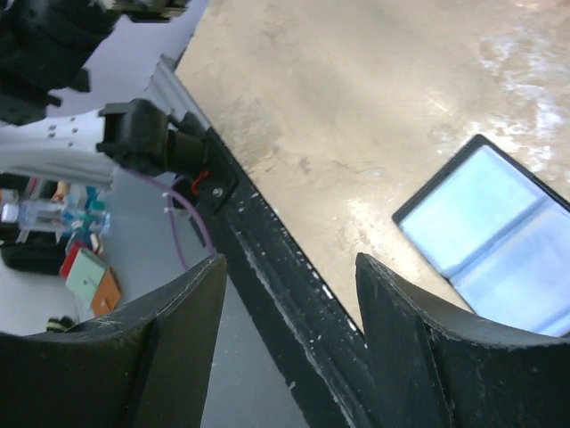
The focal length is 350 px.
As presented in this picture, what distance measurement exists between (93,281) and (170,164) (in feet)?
1.318

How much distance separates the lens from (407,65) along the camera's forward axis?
1.124 ft

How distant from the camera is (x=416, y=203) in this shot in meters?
0.311

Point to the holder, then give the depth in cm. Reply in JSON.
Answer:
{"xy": [494, 236], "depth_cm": 26.6}

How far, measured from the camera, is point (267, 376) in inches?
16.08

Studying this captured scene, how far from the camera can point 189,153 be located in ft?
1.663

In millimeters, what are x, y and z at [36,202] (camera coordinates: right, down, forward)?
(-497, -32, 675)

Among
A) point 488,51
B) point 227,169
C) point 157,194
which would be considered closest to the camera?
point 488,51

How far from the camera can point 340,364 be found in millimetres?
350

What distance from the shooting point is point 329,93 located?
405 mm

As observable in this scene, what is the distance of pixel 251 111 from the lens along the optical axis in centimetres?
49.5

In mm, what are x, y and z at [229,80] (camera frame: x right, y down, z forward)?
(-97, -214, 539)

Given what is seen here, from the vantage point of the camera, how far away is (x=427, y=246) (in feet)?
0.973

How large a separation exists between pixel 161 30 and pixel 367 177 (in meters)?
0.549

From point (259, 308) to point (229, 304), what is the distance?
59mm

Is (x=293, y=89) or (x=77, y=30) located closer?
(x=77, y=30)

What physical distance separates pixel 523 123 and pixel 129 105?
42.6 centimetres

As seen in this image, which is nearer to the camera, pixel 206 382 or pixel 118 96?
pixel 206 382
